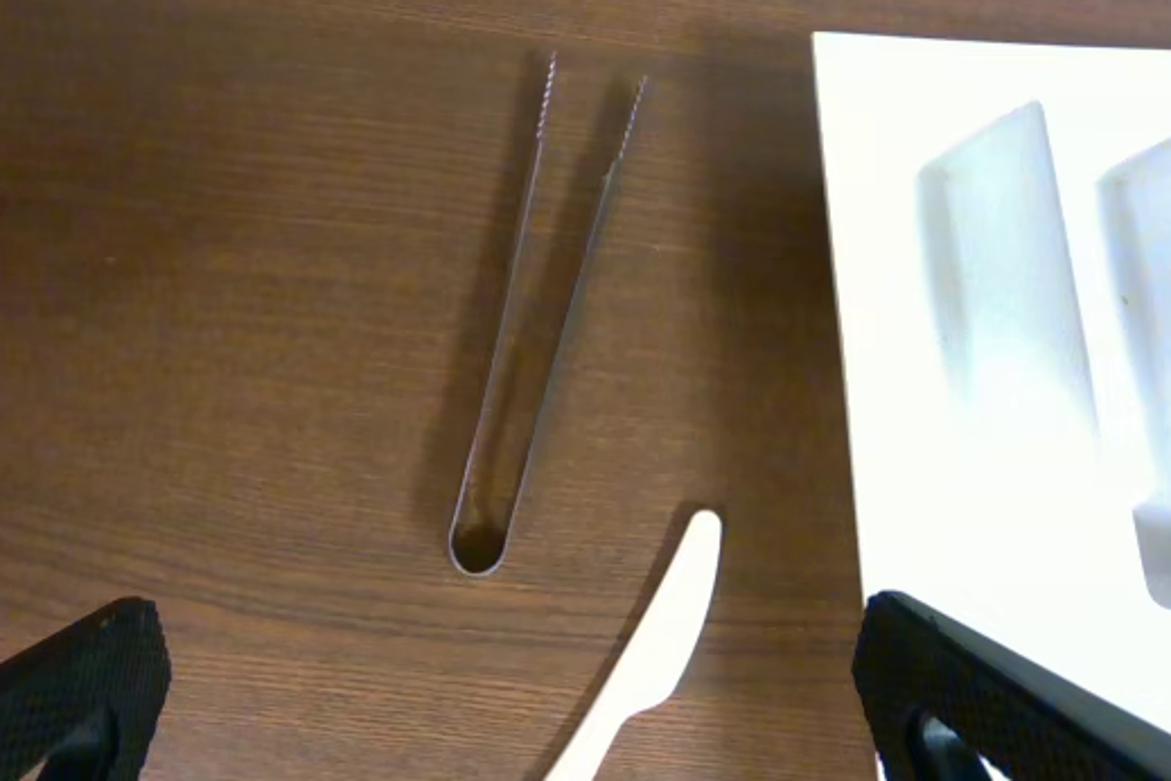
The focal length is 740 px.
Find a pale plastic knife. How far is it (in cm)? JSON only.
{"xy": [646, 671], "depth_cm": 27.2}
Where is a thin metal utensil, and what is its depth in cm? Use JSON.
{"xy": [477, 540], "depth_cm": 28.4}
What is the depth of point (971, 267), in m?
0.305
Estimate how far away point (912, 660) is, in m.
0.084
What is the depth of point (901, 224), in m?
0.320
